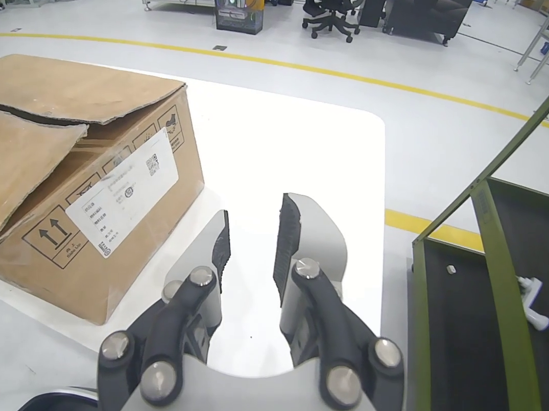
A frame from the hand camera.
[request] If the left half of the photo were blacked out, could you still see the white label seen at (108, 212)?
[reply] No.
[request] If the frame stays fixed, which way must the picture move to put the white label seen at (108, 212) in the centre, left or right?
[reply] Right.
